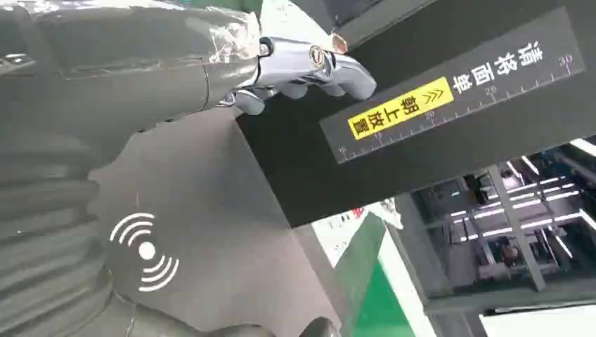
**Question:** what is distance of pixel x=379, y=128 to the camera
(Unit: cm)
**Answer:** 31.2 centimetres, roughly.

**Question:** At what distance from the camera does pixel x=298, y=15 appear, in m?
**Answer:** I'd estimate 0.574 metres.

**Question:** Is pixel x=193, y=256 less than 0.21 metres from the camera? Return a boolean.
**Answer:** false

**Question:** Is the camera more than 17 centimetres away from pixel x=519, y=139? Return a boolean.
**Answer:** true

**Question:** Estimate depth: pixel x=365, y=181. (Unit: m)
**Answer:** 0.335 metres.

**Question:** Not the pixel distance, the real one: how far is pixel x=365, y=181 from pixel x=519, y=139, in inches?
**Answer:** 5.7 inches or so.

